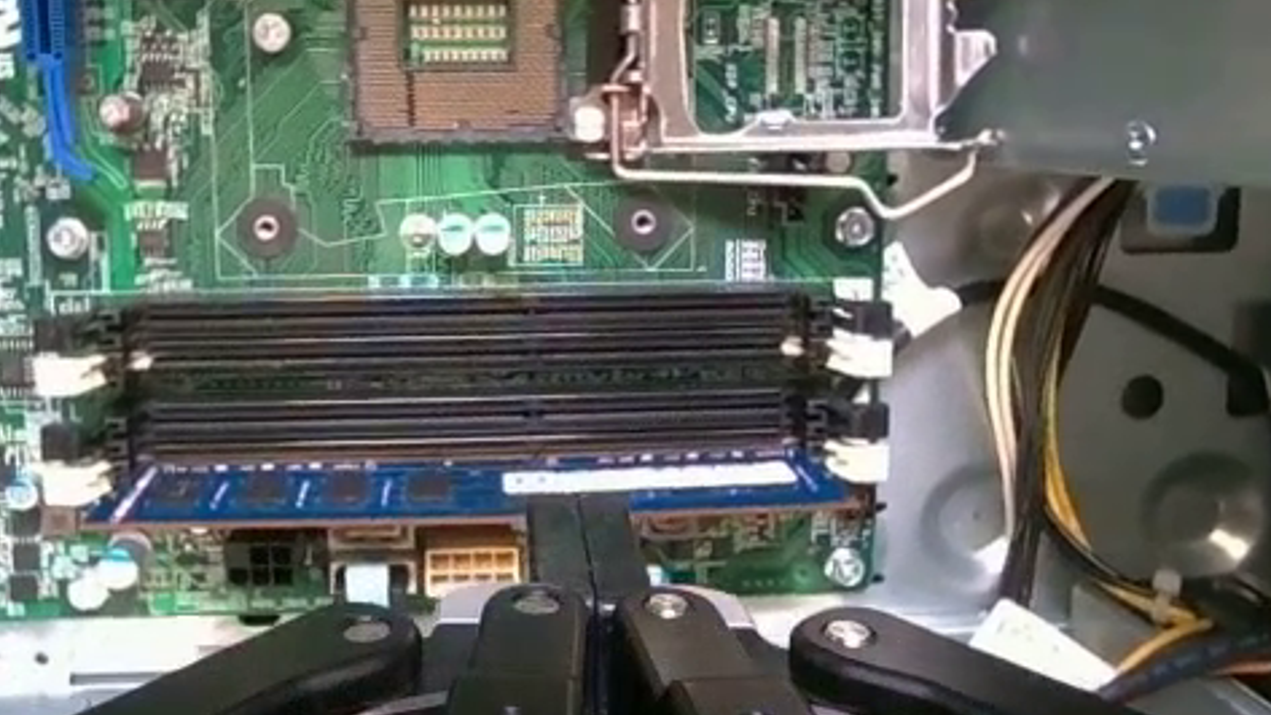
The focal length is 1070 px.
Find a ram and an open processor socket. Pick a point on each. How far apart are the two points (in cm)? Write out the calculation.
Ram: pixel (396, 485), depth ≈ 19.6 cm
Open processor socket: pixel (460, 30), depth ≈ 20.8 cm
Offset in the image plane ≈ 8.7 cm
Depth offset = 20.8 − 19.6 = 1.2 cm
Total distance = √(offset in the image plane² + depth offset²) = √(8.7² + 1.2²) = 8.8 cm
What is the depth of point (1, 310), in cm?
21.1
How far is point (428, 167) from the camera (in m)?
0.211
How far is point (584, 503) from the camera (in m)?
0.164
